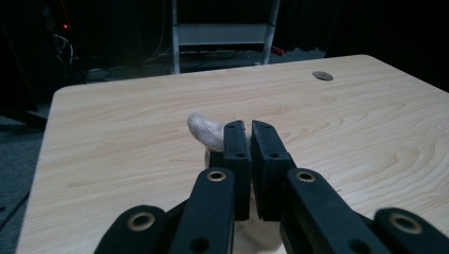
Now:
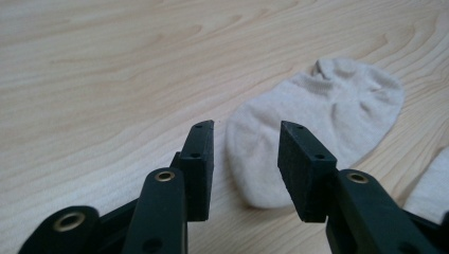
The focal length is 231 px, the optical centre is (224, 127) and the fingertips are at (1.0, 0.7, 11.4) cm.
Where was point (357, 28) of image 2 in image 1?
[374, 147]
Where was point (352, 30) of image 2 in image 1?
[370, 149]
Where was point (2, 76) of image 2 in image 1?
[144, 169]
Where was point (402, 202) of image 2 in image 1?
out of view
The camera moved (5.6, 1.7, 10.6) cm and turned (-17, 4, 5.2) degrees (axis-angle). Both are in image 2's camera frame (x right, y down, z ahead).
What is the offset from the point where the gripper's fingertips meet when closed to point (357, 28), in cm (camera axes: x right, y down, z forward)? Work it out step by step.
Match in image 1: (374, 147)
Lens distortion: small, but there's too little parallax to triangulate reliably
Depth ≈ 26.1 cm
Right of the camera ≈ 15.2 cm
Down from the camera ≈ -11.4 cm
From the fingertips = (right, down, depth) − fingertips = (15.2, -11.4, 26.1) − (1.0, 0.7, 11.4) = (14.2, -12.1, 14.7) cm
Is that point where the fingertips would close? no
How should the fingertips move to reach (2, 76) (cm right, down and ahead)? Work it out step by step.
Match in image 1: (144, 169)
Lens distortion: small
Without the rotation = (144, 169) rotated by (17, -4, -5.2) degrees = (128, 108)
Shift in x = 128 − 2 = 126 px
Pixels from centre = 128 − 224 = -96 px
Depth = (focal length × move right − pixels from centre × move ahead) / shift = (231 × 5.6 − (-96) × 10.6) / 126 = (1293.6 − (-1017.6)) / 126 = 2311.2 / 126 = 18.3 cm
Right of the camera ≈ -17.8 cm
Down from the camera ≈ -4.0 cm
From the fingertips = (right, down, depth) − fingertips = (-17.8, -4.0, 18.3) − (1.0, 0.7, 11.4) = (-18.8, -4.7, 6.9) cm
Is that point where the fingertips would close? no
